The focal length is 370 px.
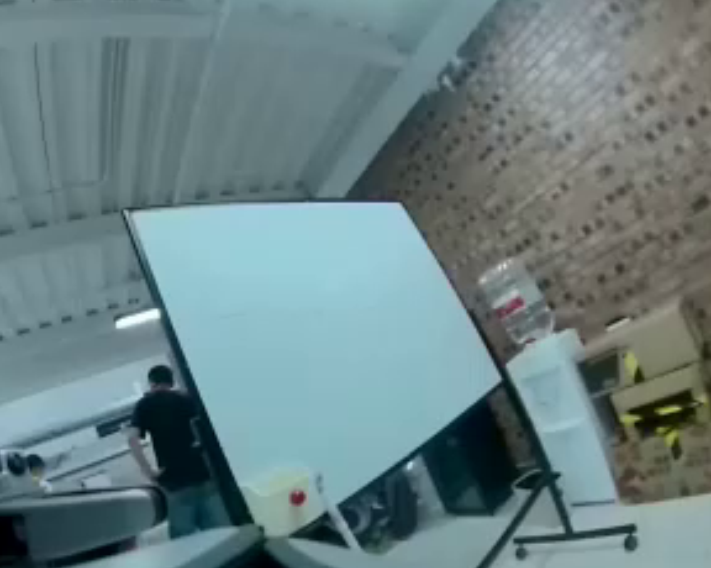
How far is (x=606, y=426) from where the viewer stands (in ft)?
5.314

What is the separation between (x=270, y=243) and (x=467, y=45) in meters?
1.781

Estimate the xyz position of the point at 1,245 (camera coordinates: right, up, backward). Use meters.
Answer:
(-2.217, 0.340, -1.741)

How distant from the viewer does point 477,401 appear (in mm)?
1308

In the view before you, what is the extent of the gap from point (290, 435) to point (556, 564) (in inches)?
54.15

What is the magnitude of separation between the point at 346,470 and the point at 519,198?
5.754 feet

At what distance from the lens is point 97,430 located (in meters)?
2.973

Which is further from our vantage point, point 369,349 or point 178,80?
point 178,80

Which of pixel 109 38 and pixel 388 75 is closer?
pixel 109 38

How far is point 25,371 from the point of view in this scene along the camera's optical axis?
2.619 meters

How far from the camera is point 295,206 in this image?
125.7 cm

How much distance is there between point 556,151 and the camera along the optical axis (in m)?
1.844

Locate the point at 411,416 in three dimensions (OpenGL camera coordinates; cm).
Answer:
(17.4, -38.4, -107.5)

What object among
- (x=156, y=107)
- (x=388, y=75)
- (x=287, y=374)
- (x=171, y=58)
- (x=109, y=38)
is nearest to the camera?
(x=287, y=374)

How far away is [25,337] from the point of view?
2.599 metres

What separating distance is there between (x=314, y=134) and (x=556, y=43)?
1.715 metres

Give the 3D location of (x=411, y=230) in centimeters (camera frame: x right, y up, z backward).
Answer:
(23.5, 22.4, -162.2)

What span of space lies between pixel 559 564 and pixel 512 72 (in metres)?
2.298

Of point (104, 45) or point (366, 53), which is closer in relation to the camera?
point (104, 45)

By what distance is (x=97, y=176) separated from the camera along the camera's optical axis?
1952 mm

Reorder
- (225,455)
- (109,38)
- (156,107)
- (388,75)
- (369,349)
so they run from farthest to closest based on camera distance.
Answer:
(388,75) > (156,107) > (109,38) > (369,349) > (225,455)

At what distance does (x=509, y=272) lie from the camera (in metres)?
1.891

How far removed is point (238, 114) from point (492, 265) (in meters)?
1.790
